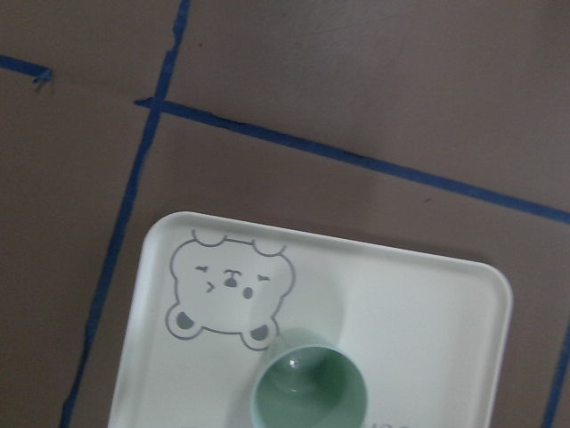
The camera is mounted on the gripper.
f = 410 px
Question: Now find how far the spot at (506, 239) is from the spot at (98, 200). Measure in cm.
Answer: roughly 34.7 centimetres

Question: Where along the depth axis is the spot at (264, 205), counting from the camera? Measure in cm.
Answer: roughly 34.4 centimetres

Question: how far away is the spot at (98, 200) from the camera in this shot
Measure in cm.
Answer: roughly 33.6 centimetres

